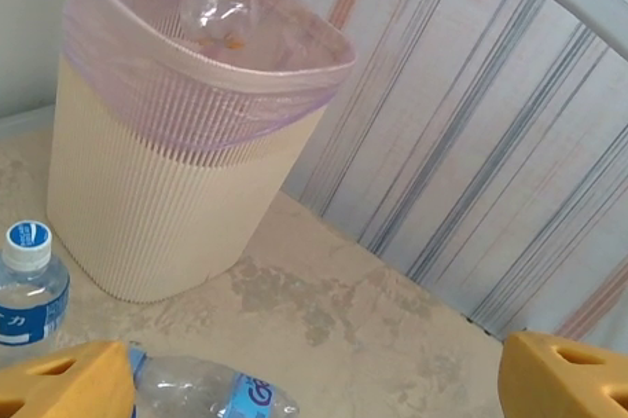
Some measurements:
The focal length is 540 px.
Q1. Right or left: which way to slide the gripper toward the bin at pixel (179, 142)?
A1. Left.

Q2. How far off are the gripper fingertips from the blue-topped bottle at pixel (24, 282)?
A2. Approximately 35.2 centimetres.

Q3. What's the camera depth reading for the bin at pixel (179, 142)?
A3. Approximately 43.2 centimetres.

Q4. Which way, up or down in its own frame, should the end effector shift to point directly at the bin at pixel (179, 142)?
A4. Down.

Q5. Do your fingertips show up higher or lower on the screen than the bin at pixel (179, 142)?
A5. Lower.

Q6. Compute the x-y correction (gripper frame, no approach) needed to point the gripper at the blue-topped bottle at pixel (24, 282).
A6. Left 20.3 centimetres, then down 17.1 centimetres.

